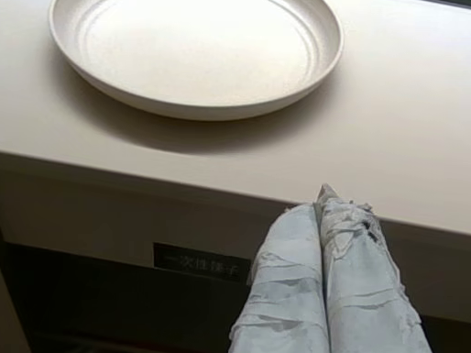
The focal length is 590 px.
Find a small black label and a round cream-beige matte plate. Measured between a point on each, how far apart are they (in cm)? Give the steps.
Small black label: at (177, 259), depth ≈ 40.2 cm
Round cream-beige matte plate: at (197, 34), depth ≈ 41.9 cm
Offset in the image plane ≈ 16.0 cm
Depth offset = 41.9 - 40.2 = 1.7 cm
Distance = √(offset in the image plane² + depth offset²) = √(16.0² + 1.7²) = 16.1 cm
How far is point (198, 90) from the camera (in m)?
0.381
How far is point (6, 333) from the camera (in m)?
0.488
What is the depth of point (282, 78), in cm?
39.9
